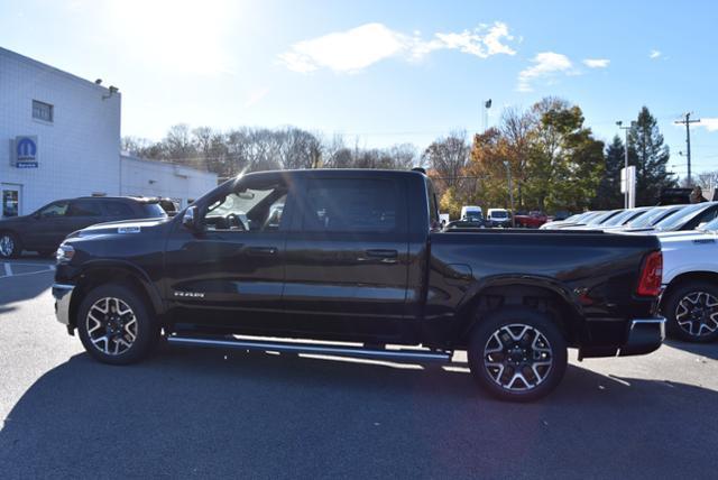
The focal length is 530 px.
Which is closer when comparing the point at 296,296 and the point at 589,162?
the point at 296,296

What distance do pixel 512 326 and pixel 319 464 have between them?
2090 mm

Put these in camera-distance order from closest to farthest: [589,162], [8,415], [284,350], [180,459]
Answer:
1. [180,459]
2. [8,415]
3. [284,350]
4. [589,162]

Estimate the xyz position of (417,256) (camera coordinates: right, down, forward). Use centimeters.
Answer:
(52, 14, 471)

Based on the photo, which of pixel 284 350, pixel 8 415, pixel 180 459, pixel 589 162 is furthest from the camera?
pixel 589 162

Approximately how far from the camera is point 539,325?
451 centimetres

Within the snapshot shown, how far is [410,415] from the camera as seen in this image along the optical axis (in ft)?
14.0

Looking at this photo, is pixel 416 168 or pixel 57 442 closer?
pixel 57 442

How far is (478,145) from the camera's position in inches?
1909

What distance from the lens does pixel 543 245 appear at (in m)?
4.52

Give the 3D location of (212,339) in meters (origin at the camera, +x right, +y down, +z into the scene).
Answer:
(-1.44, 0.98, 5.21)

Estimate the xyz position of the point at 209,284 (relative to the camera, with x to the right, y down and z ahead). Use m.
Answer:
(-1.46, 0.43, 5.15)

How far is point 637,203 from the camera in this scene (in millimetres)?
61938

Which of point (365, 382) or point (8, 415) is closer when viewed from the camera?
point (8, 415)

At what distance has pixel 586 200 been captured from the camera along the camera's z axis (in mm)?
43969

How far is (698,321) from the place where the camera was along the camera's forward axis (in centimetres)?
688

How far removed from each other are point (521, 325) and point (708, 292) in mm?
3844

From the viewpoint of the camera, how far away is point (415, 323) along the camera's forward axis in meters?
4.73

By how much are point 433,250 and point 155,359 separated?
3.23m

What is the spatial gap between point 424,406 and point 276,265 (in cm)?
184

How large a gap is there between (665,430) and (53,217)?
16017mm

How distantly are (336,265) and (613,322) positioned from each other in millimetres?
2445

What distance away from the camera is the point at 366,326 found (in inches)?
190
